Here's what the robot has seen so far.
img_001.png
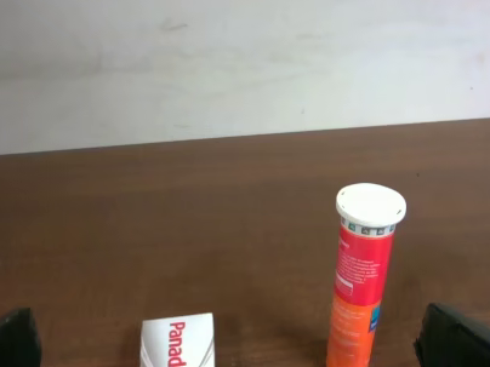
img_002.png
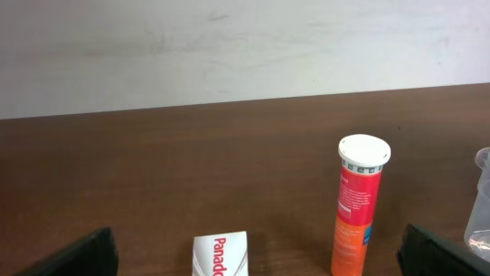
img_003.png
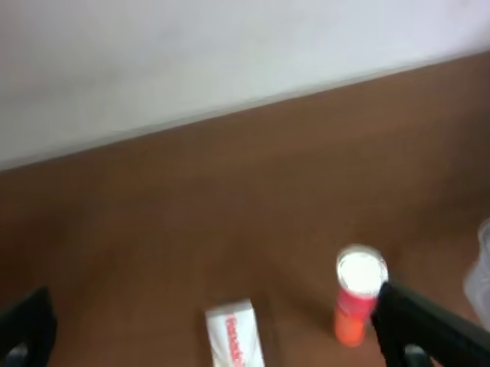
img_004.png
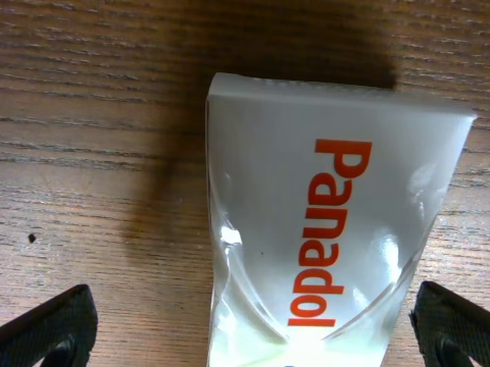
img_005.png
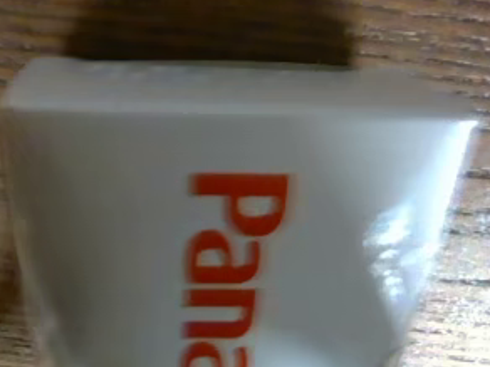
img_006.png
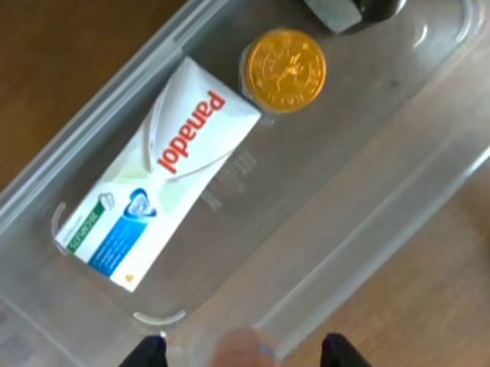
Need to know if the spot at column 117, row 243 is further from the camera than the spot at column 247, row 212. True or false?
False

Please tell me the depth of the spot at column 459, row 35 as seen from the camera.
0.311 metres

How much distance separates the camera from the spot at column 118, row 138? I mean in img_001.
0.613 metres

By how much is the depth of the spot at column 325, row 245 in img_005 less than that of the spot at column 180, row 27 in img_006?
0.228 metres

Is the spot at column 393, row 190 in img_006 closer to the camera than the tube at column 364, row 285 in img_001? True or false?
False

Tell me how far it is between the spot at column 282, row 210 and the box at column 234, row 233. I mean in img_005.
0.006 metres

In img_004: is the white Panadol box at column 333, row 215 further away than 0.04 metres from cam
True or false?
True

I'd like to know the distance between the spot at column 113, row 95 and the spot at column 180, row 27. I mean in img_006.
0.054 metres

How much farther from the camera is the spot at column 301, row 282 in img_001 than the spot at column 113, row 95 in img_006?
0.049 metres

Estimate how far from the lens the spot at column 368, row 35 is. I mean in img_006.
0.305 metres

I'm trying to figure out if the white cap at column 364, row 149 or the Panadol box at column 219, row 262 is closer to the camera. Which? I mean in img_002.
The white cap

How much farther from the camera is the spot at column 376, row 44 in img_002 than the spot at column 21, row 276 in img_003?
0.128 metres

